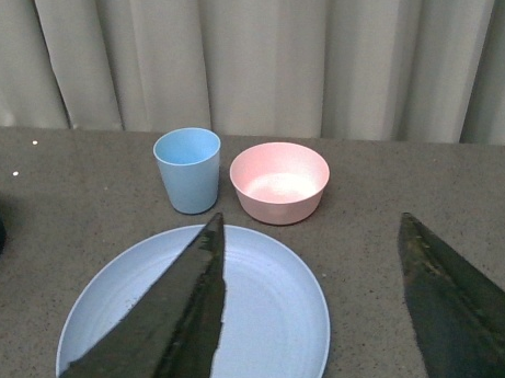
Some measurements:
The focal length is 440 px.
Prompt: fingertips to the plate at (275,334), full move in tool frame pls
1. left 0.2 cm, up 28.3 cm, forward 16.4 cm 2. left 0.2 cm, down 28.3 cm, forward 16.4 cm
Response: 2.

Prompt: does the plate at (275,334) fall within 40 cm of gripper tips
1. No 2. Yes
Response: 2.

